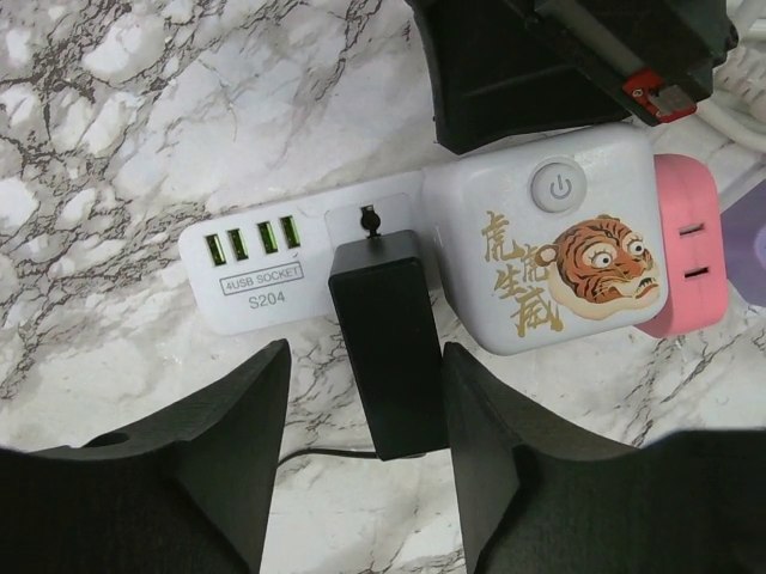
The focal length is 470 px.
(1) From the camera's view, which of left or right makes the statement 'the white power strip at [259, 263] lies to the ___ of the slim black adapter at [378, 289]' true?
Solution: left
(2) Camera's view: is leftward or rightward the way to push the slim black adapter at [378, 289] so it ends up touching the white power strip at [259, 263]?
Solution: leftward
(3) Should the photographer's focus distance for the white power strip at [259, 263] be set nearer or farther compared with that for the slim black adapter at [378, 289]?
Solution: farther
